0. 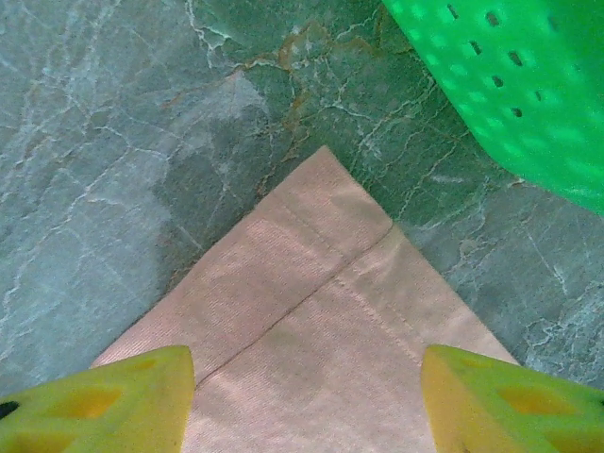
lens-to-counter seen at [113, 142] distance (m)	0.103
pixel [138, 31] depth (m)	0.098
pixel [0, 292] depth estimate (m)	0.107
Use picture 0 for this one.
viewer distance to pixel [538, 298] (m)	0.128
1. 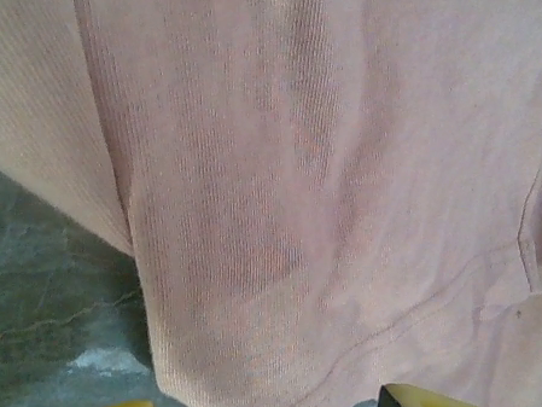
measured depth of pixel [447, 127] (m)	0.164
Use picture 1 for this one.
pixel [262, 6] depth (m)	0.110
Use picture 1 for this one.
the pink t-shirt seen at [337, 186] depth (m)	0.134
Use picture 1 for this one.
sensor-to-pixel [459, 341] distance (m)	0.202
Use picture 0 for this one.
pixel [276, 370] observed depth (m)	0.122
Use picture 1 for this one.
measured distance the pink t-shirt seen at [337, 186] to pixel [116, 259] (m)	0.063
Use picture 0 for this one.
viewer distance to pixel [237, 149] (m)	0.107
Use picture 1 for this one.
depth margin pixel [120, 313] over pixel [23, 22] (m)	0.030
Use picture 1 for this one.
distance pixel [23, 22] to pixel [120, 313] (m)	0.061
